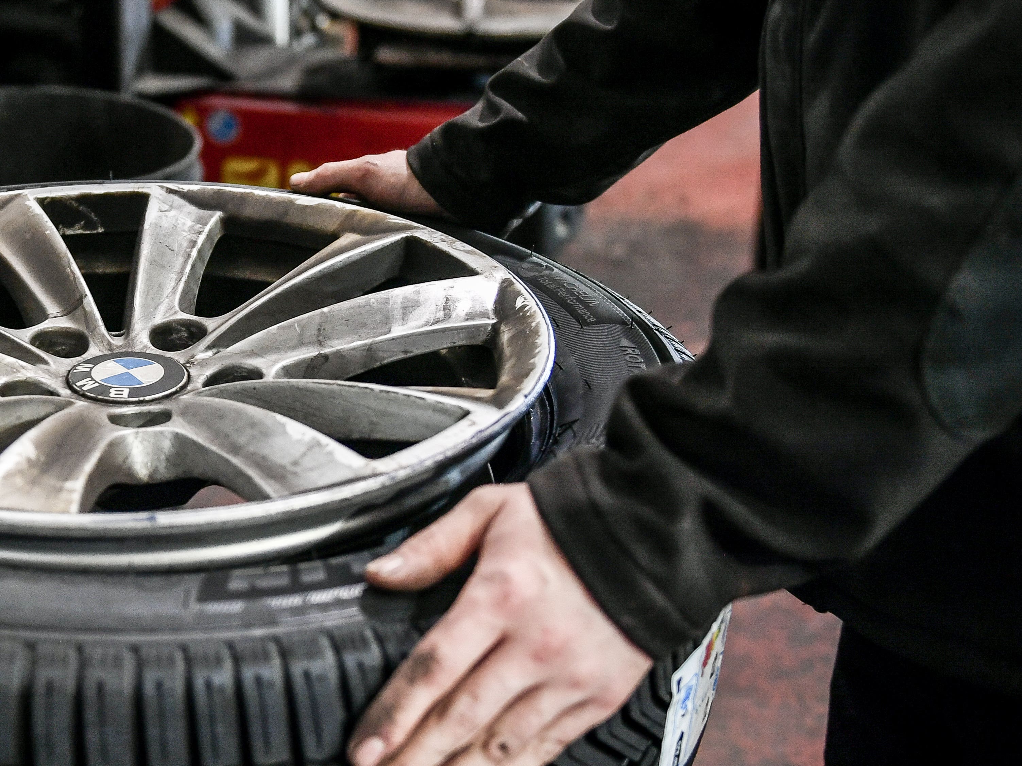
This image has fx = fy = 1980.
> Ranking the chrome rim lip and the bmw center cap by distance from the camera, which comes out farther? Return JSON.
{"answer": "bmw center cap"}
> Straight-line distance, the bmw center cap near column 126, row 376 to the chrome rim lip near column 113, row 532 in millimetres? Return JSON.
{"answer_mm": 250}
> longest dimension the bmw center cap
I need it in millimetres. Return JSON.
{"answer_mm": 69}
